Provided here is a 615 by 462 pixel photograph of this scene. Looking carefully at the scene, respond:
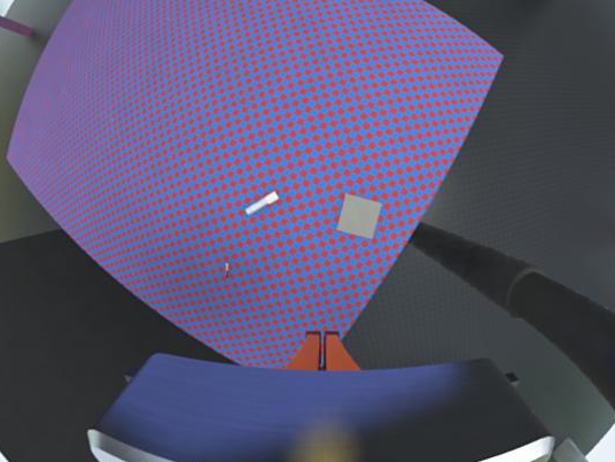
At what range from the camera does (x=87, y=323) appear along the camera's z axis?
0.508 metres

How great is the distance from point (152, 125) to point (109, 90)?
138 mm

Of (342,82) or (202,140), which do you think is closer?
(342,82)

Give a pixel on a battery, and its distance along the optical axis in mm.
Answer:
(262, 202), 327 mm

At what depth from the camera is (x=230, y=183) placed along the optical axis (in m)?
0.337

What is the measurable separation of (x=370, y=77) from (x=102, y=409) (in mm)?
742

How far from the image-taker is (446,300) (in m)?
0.980

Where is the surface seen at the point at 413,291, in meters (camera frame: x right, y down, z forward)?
(0.416, 0.237, 0.985)

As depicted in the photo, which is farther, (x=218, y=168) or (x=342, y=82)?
(x=218, y=168)

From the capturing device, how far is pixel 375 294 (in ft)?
3.279

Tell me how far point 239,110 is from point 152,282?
0.931 ft

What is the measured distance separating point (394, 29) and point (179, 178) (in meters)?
0.363

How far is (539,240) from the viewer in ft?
2.966

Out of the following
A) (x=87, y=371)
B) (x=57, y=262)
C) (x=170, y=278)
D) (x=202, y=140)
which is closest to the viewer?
(x=202, y=140)

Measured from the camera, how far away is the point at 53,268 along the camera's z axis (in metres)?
0.557

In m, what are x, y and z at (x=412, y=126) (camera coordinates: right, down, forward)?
(0.132, -0.133, 0.308)

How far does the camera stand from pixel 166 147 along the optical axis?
337mm

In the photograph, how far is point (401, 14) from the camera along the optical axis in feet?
0.926

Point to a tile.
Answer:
(358, 216)
